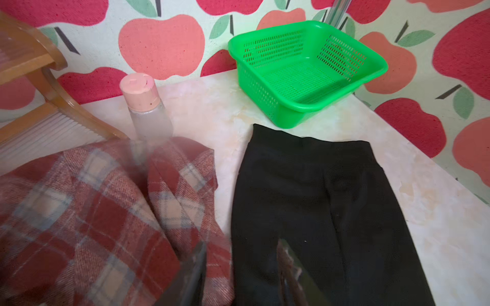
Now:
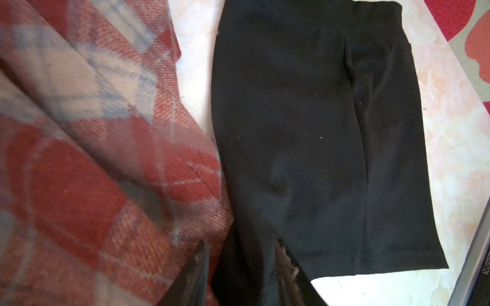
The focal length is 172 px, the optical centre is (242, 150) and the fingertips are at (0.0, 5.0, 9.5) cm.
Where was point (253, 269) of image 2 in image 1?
out of view
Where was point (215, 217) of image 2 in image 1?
[224, 291]
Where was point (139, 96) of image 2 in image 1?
[196, 217]
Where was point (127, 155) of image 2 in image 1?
[186, 247]
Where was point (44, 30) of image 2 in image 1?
[168, 193]
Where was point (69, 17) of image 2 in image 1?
[177, 187]
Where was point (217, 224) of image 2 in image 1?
[225, 297]
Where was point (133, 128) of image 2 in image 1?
[191, 233]
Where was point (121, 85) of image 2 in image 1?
[190, 213]
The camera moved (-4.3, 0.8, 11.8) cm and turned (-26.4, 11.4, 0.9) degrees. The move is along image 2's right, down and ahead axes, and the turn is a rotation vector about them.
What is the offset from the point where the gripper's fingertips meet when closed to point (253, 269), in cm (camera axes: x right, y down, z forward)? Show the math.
Same point in image 1: out of view, so can't triangulate
Depth ≈ 11.5 cm
Right of the camera ≈ 0.8 cm
Down from the camera ≈ 7.5 cm
Offset = (right, down, depth) - fingertips = (0.8, 7.5, 11.5) - (0.0, 5.0, 9.5) = (0.8, 2.5, 2.0) cm
Between the fingers? no
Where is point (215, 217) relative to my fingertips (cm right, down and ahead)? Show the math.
Same point in image 1: (224, 291)
Lens distortion: small, but non-square pixels can throw off triangulation
Depth ≈ 11.2 cm
Right of the camera ≈ -1.8 cm
Down from the camera ≈ 4.1 cm
Offset = (right, down, depth) - fingertips = (-1.8, 4.1, 11.2) - (0.0, 5.0, 9.5) = (-1.8, -0.9, 1.7) cm
Between the fingers? no
